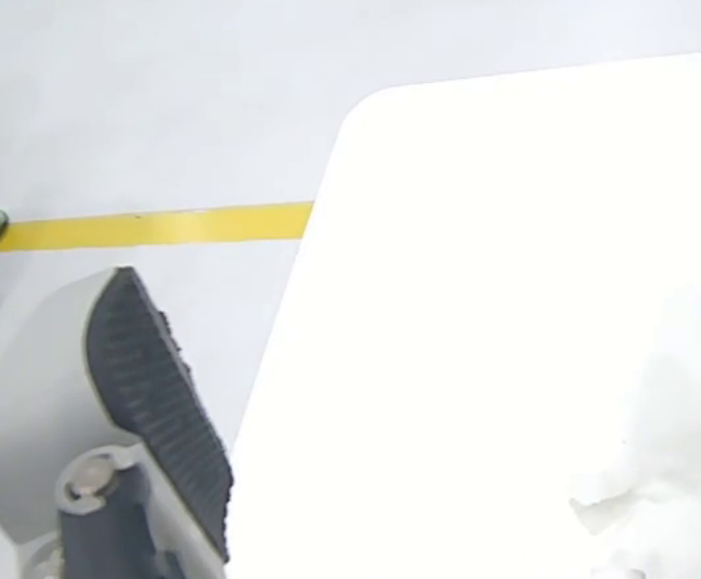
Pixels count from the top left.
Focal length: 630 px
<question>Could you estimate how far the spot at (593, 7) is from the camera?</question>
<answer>1.42 meters.</answer>
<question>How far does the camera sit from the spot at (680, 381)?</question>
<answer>0.37 meters.</answer>
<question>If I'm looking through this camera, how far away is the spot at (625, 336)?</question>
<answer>0.40 meters.</answer>
